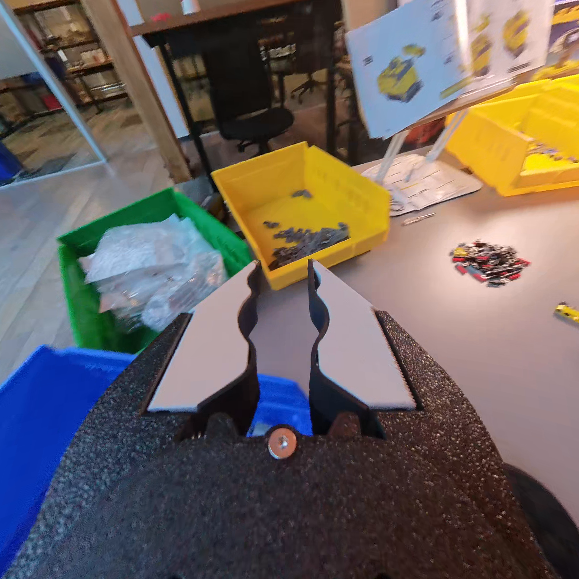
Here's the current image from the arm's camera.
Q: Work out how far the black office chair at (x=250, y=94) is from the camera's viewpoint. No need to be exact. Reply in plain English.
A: Its depth is about 1861mm.
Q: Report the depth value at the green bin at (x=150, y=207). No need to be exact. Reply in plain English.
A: About 469mm from the camera.
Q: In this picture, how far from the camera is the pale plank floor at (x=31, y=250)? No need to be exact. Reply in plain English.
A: That's 1978mm.
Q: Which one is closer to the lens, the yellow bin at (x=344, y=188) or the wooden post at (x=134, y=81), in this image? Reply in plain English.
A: The yellow bin is nearer.
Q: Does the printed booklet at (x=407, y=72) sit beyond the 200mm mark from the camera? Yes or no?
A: yes
